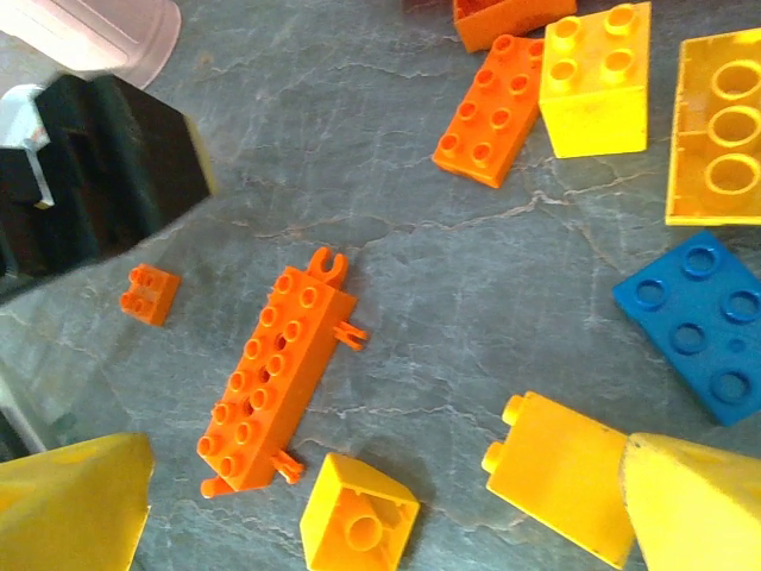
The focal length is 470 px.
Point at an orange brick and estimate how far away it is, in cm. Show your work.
Pixel: (482, 142)
Endpoints: (464, 174), (534, 40)
Size in the image = sqrt((534 - 464)^2 + (174 - 40)^2) = 151 px
True size: about 6.2 cm
Depth = focal length * true size / size in the image = 470 * 6.2 / 151 = 19.3 cm
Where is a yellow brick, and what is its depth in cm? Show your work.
Pixel: (592, 98)
Endpoints: (543, 78), (647, 81)
Size in the image = sqrt((647 - 543)^2 + (81 - 78)^2) = 104 px
True size: about 3.1 cm
Depth = focal length * true size / size in the image = 470 * 3.1 / 104 = 14.0 cm
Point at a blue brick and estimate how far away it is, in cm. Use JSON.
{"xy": [693, 300], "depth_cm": 13.4}
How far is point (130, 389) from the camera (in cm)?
27.6
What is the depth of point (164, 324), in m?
0.276
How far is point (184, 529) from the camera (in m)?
0.227
